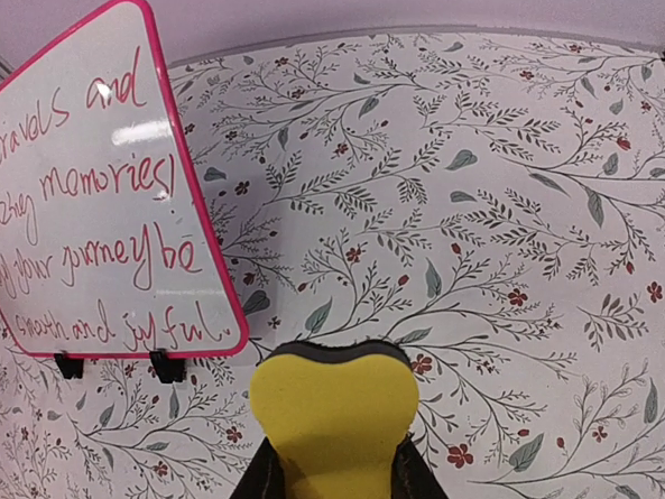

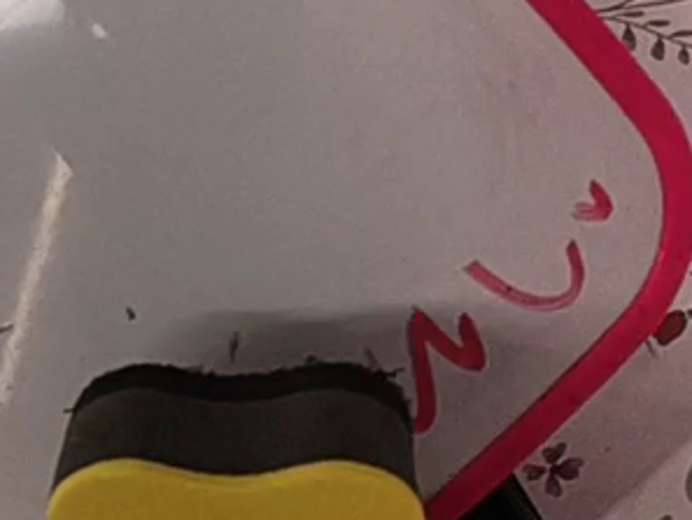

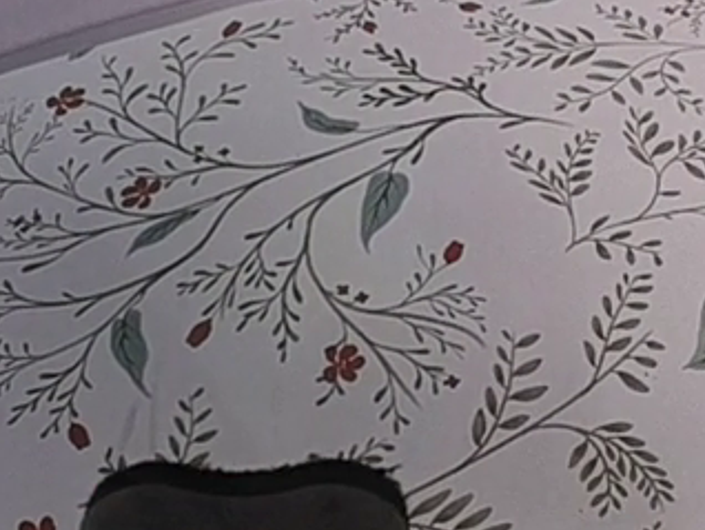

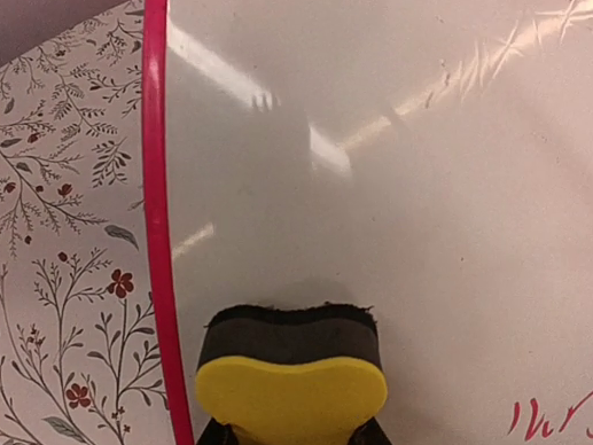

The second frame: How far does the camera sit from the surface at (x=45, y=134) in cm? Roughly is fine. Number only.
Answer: 10
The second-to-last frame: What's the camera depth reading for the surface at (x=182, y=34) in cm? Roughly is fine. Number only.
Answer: 32
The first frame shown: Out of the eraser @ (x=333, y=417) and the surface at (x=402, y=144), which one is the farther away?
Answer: surface at (x=402, y=144)
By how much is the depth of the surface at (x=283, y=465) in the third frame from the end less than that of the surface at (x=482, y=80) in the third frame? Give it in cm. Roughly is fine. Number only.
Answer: 21
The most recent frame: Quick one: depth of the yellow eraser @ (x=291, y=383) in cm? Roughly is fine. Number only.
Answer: 7
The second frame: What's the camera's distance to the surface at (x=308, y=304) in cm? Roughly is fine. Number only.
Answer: 11
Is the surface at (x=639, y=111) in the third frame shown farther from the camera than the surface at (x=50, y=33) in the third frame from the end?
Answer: Yes
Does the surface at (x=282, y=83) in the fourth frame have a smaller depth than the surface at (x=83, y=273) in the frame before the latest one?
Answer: Yes
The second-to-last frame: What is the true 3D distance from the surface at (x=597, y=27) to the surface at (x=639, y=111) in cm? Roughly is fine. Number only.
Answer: 5
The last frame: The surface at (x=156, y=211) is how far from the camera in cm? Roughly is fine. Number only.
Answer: 9
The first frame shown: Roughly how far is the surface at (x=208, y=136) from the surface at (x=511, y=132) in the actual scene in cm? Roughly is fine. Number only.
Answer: 34
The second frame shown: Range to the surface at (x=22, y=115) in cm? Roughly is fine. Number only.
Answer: 10
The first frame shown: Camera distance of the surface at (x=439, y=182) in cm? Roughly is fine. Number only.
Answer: 33
